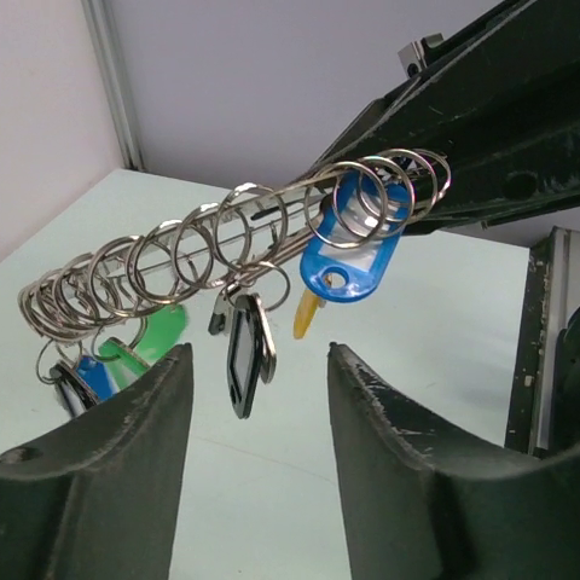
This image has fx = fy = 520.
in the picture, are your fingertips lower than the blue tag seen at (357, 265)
Yes
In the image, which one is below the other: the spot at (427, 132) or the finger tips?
The finger tips
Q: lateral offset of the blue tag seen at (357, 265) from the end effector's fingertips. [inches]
Right: 1.0 in
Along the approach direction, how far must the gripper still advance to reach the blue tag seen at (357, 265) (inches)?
0.6 in
